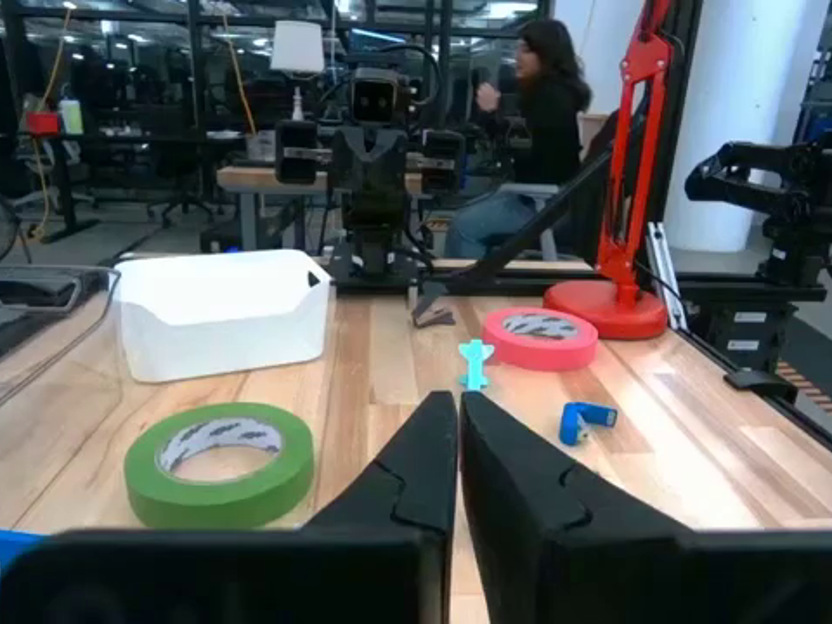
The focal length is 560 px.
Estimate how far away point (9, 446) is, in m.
0.402
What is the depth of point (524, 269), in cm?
81.8
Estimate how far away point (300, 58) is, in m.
2.599
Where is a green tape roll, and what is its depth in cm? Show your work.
Location: (174, 503)
Edge pixels: (125, 466), (312, 466)
Size in the image = 312 − 125 = 187 px
Actual size ≈ 11.6 cm
Depth = focal length × actual size ÷ size in the image = 560 × 11.6 ÷ 187 = 34.7 cm
